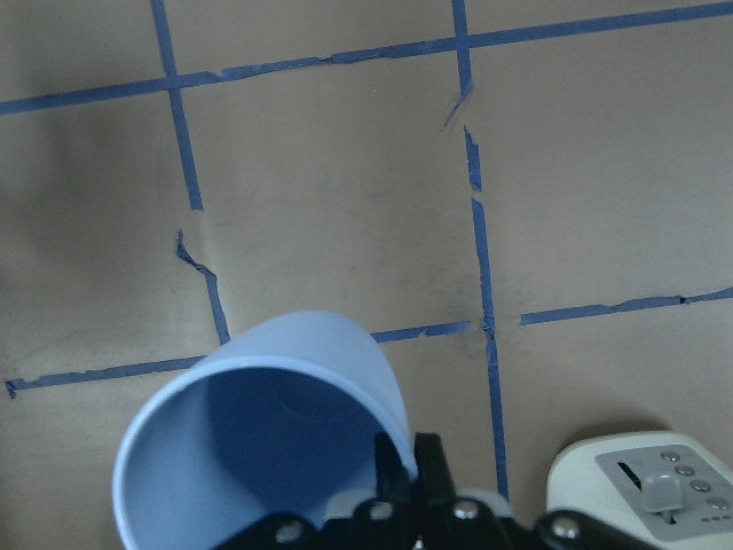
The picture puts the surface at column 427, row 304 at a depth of 0.47 metres.
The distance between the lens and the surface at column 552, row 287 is 0.46 metres.
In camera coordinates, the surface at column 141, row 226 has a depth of 0.45 metres.
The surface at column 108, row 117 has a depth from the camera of 0.43 metres.
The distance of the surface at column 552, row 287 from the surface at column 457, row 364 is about 0.11 metres.
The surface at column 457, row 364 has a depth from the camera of 0.48 metres.
